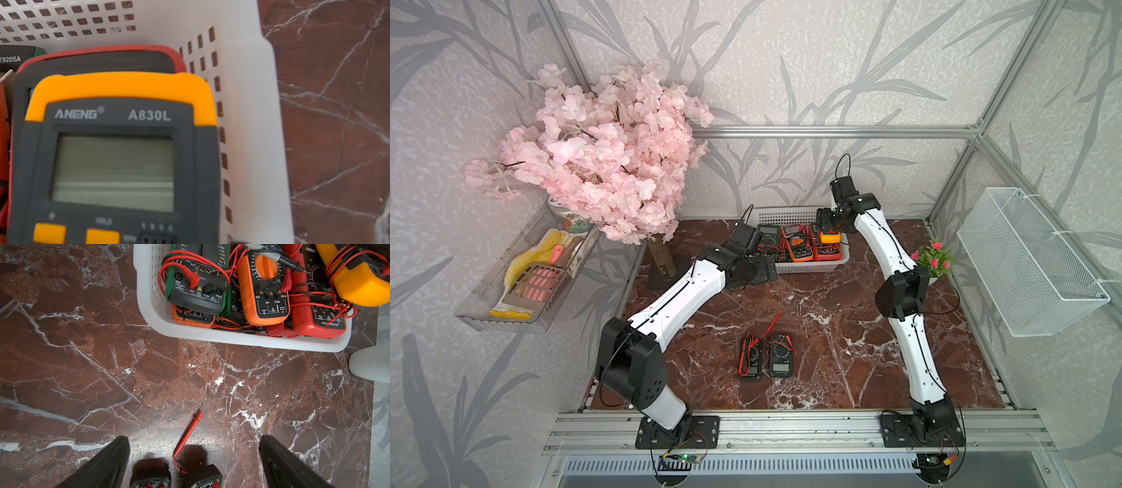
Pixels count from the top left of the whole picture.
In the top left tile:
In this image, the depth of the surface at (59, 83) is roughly 108 mm.
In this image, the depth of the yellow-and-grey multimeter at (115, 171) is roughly 102 mm.
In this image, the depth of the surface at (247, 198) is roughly 134 mm.
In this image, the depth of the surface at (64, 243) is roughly 92 mm.
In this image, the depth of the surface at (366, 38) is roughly 246 mm.
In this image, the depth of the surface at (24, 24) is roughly 181 mm.
